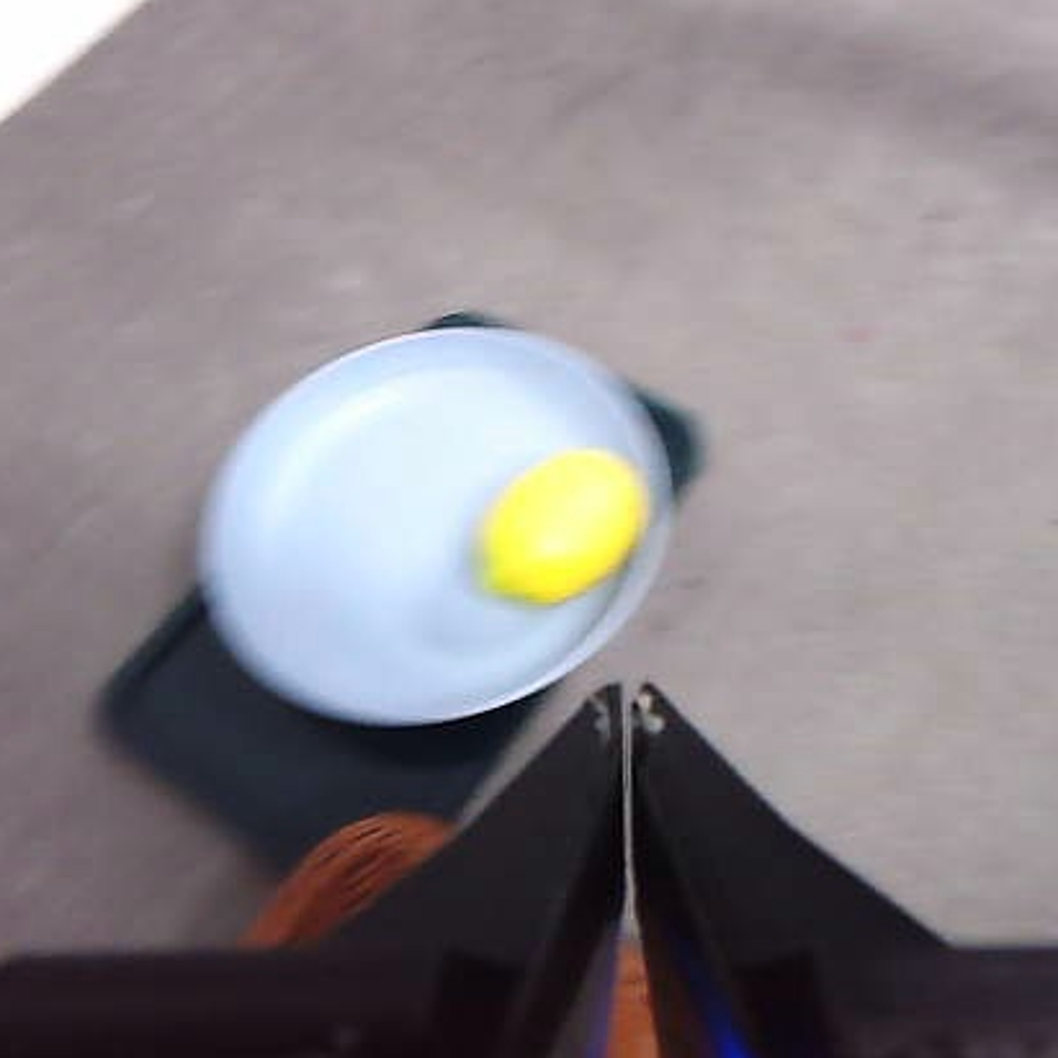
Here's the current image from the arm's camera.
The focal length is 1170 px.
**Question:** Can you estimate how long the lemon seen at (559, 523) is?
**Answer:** 0.085 m

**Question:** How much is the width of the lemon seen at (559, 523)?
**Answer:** 0.056 m

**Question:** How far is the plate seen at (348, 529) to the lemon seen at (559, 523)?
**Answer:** 0.121 m

